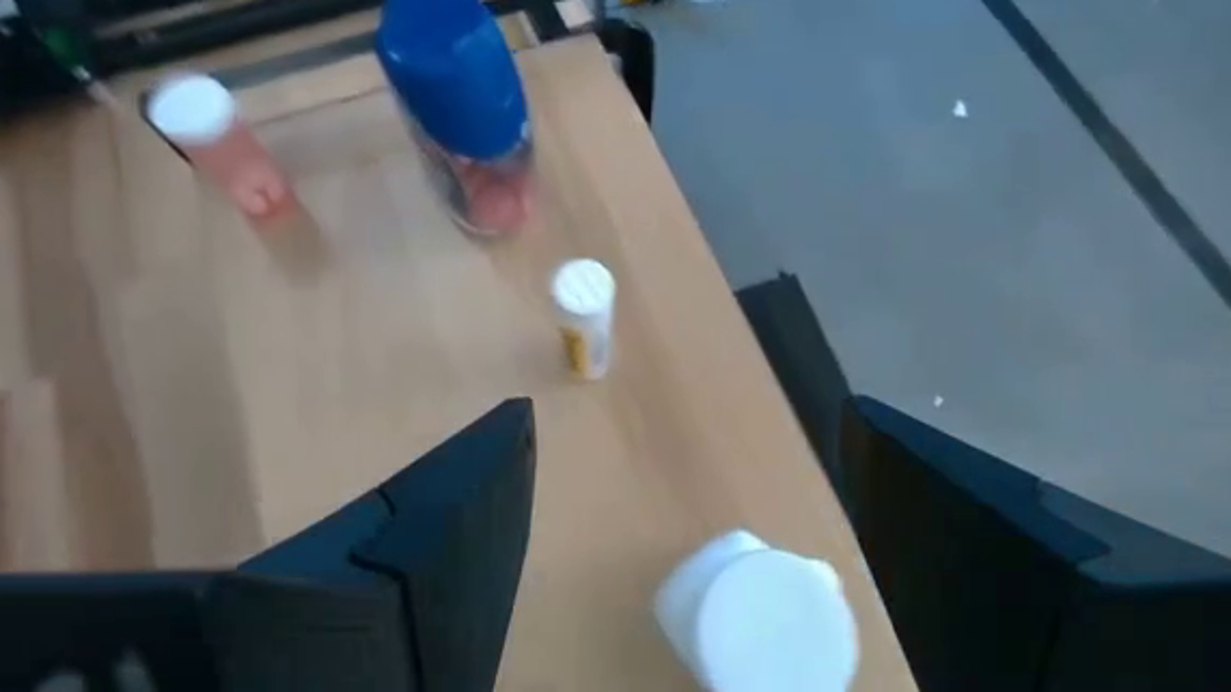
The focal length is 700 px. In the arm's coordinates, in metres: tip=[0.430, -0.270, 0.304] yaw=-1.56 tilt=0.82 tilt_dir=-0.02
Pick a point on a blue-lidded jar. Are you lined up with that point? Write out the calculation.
Blue-lidded jar: pixel (440, 44)
Where the gripper would land if lowered vertically: (648, 549)
Error right in the image ≈ -0.069 m
Error up in the image ≈ 0.140 m
Image right, in the arm's axes = (cos(yaw), sin(yaw)) = (cos(-1.56), sin(-1.56)) = (0.011, -1.000)
Image up, in the arm's axes = (-sin(yaw), cos(yaw)) = (1.000, 0.011)
Move = error right × image right + error up × image up = -0.069 × (0.011, -1.000) + 0.140 × (1.000, 0.011) = (0.139, 0.071) m
New position = tip + move = (0.430, -0.270) + (0.139, 0.071) = (0.569, -0.199) m
Distance to move = √(0.139² + 0.071²) = 0.156 m
Lined up (within 0.02 m)? 0.156 ≥ 0.02, so no
